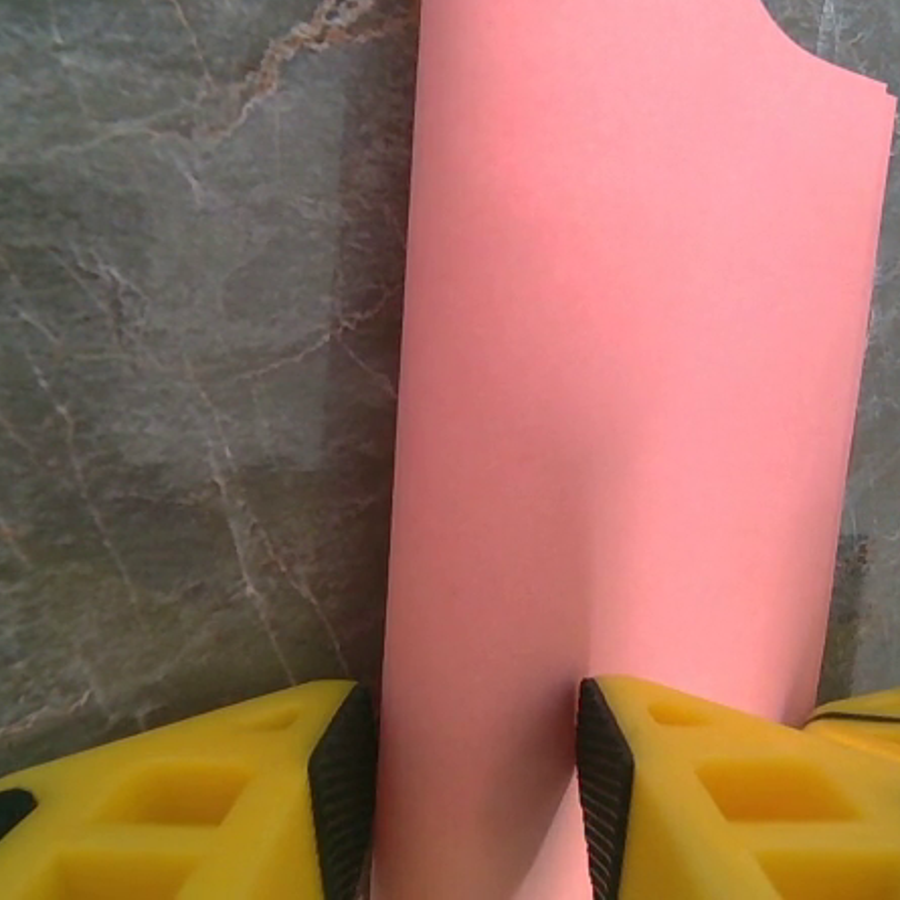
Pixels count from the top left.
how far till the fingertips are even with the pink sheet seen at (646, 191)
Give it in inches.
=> 1.1 in
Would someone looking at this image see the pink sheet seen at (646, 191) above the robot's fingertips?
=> yes
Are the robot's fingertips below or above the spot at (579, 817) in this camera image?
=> above
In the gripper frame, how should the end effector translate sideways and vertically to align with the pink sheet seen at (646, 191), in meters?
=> right: 0.021 m; up: 0.055 m
